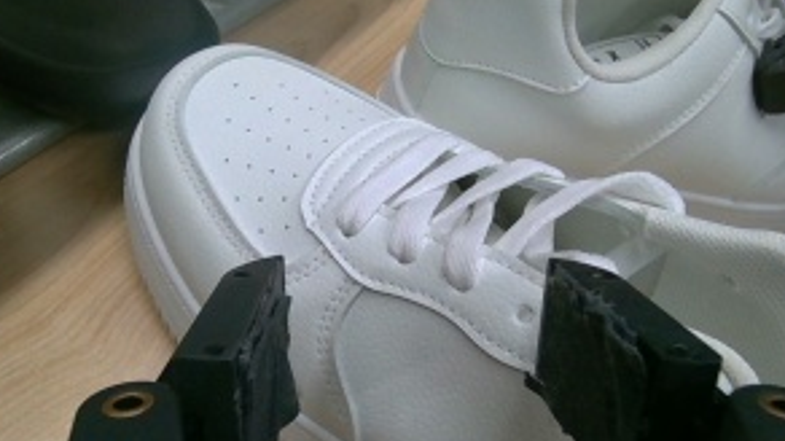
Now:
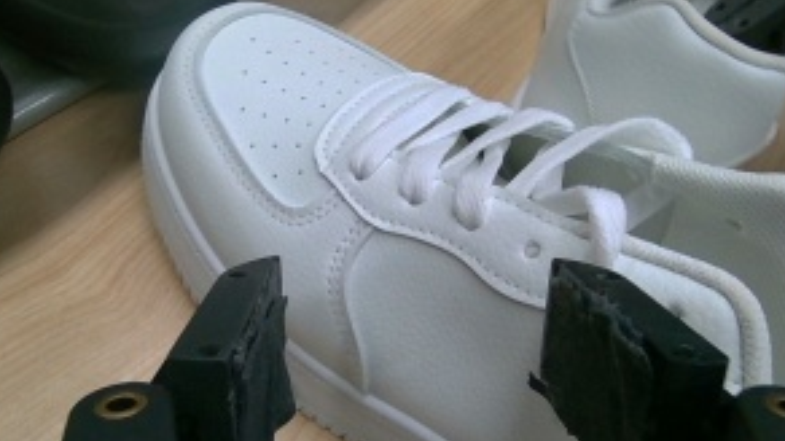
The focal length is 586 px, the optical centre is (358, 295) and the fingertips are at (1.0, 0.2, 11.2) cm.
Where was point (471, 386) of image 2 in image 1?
out of view
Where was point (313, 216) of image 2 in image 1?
[300, 273]
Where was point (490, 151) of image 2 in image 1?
[480, 206]
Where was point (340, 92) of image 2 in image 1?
[326, 141]
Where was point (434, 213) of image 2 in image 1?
[424, 273]
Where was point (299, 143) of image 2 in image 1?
[285, 197]
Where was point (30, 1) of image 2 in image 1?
[6, 45]
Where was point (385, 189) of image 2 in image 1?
[374, 247]
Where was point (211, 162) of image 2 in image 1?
[195, 216]
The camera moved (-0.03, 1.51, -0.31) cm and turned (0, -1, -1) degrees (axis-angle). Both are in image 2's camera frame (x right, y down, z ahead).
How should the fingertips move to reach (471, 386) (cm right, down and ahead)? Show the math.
Match in image 1: out of view, so can't triangulate
Depth ≈ 14.8 cm
Right of the camera = (x - centre x) * depth / focal length = (471 - 358) * 14.8 / 586 = 2.9 cm
Down from the camera = (y - centre y) * depth / focal length = (386 - 295) * 14.8 / 586 = 2.3 cm
From the fingertips = (right, down, depth) - fingertips = (2.9, 2.3, 14.8) - (1.0, 0.2, 11.2) = (1.9, 2.1, 3.6) cm
If I closed now, would that point be between the fingertips? no
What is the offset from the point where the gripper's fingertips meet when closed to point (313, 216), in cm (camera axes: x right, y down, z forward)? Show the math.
Match in image 1: (300, 273)
Lens distortion: small
Corrected for the turn = (300, 273) rotated by (0, 1, 1) degrees = (311, 272)
Parallax in y = 272 - 216 = 56 px
Pixels from centre = 272 - 295 = -23 px
Depth = (focal length * move down - pixels from centre * move ahead) / parallax = (586 * 1.51 - (-23) * (-0.31)) / 56 = (884.86 - 7.13) / 56 = 877.73 / 56 = 15.7 cm
Right of the camera = (x - centre x) * depth / focal length = (313 - 358) * 15.7 / 586 = -1.2 cm
Down from the camera = (y - centre y) * depth / focal length = (216 - 295) * 15.7 / 586 = -2.1 cm
From the fingertips = (right, down, depth) - fingertips = (-1.2, -2.1, 15.7) - (1.0, 0.2, 11.2) = (-2.2, -2.3, 4.5) cm
If I closed now, would that point be between the fingertips? no
